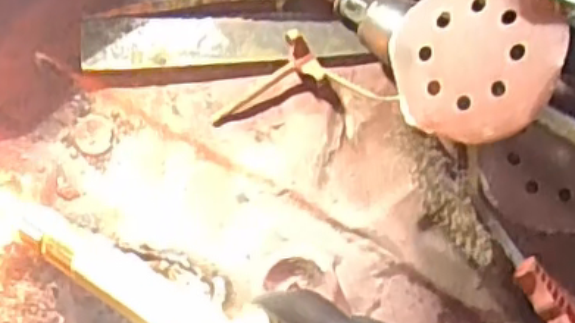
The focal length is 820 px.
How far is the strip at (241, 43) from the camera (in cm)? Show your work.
Edge pixels: (80, 45), (359, 39)
Actual size ≈ 21.2 cm
Size in pixels = √((359 − 80)² + (45 − 39)²) = 279 px
Distance from the camera = focal length × actual size ÷ size in pixels = 820 × 21.2 ÷ 279 = 62.3 cm
